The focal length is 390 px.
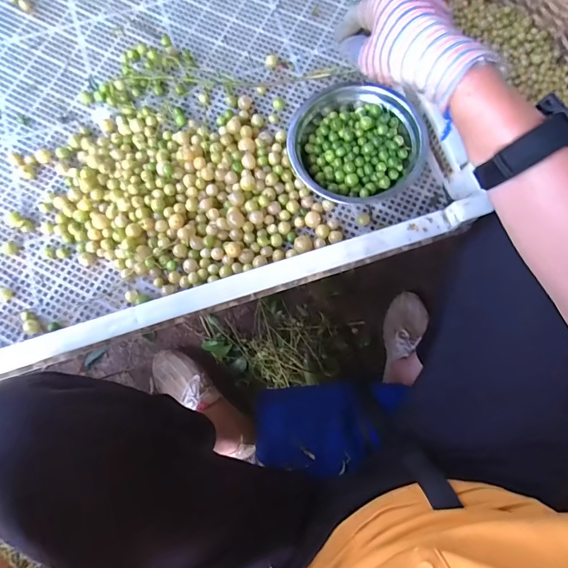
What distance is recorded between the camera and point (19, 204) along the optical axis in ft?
1.538

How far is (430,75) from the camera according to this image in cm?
30.6

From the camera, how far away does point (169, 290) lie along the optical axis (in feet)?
1.419

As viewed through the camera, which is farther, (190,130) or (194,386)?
(194,386)

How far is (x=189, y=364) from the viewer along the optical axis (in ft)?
2.298

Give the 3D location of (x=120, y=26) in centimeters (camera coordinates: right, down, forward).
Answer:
(-21.7, -34.2, 52.3)

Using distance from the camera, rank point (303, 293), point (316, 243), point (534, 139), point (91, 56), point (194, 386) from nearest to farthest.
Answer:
point (534, 139) < point (316, 243) < point (91, 56) < point (194, 386) < point (303, 293)

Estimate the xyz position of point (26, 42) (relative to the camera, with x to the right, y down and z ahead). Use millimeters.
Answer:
(-337, -316, 515)

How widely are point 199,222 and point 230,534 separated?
33.8 cm

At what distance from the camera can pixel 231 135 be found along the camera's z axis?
1.578 ft

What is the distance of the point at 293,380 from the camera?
0.709 meters

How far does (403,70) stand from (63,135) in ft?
1.345

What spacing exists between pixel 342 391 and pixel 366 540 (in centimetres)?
22.9

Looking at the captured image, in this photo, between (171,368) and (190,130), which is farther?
(171,368)

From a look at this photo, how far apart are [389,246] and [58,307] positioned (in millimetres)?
368

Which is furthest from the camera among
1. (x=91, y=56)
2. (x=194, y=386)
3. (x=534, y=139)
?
(x=194, y=386)

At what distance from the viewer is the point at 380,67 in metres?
0.332

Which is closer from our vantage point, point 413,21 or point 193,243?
point 413,21

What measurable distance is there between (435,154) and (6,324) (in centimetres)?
52.3

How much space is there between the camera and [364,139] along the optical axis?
45.0 cm

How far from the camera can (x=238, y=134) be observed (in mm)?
477

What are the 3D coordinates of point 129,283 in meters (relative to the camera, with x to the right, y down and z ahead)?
(-0.174, 0.000, 0.441)

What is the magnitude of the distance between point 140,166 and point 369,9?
0.291 m
